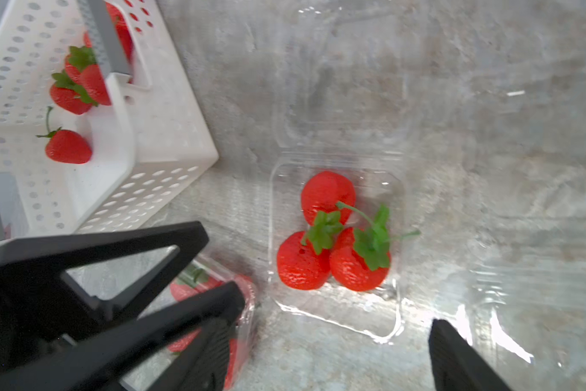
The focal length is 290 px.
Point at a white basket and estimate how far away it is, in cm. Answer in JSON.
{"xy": [148, 137], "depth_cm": 20.7}
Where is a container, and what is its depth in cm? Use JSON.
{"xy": [350, 28], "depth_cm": 21.0}
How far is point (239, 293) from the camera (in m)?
0.124
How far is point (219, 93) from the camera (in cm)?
26.7
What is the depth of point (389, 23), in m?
0.197
